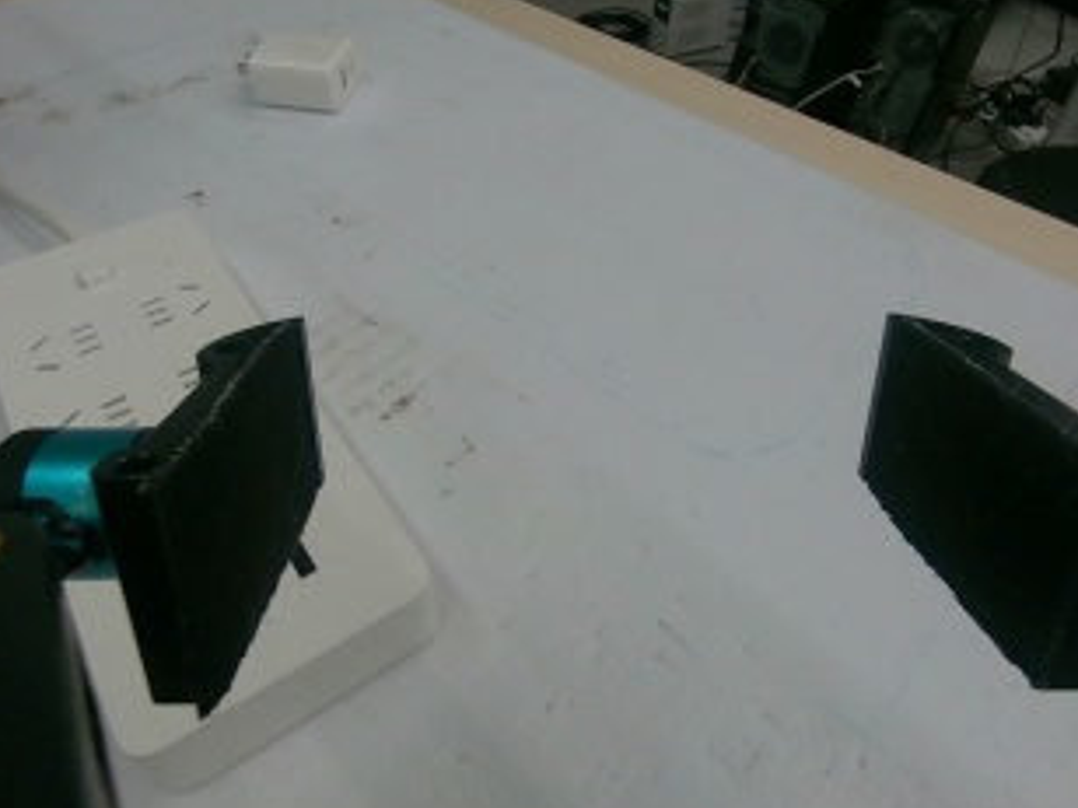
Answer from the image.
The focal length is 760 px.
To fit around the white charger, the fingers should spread 1.6 in.
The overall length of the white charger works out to 2.5 in.
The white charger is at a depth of 16.4 in.
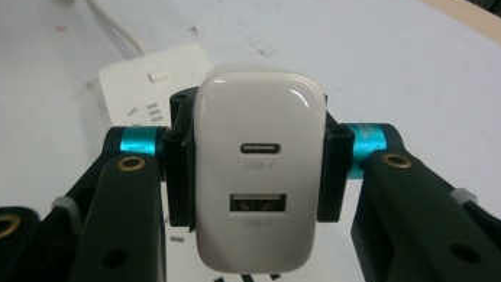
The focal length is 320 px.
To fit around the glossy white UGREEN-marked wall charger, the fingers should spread 1.3 in.
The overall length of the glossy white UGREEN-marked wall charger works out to 2.2 in.
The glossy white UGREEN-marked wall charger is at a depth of 3.1 in.
